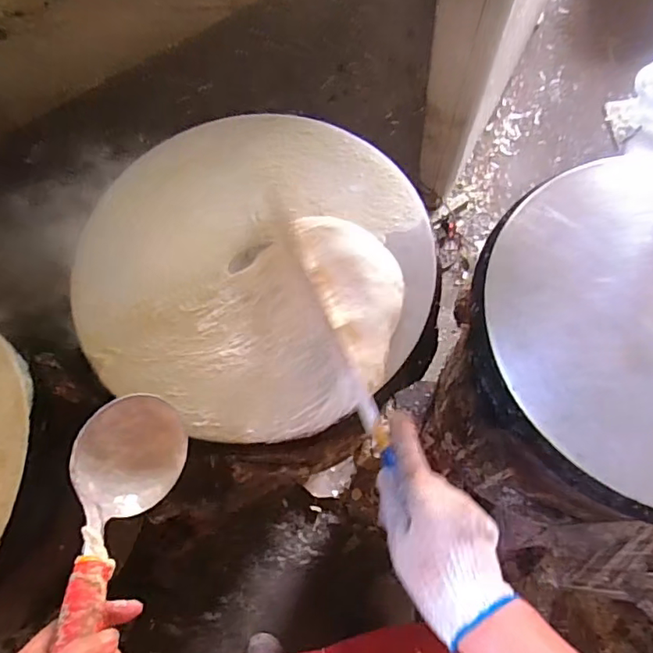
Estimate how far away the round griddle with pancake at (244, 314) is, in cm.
58.1
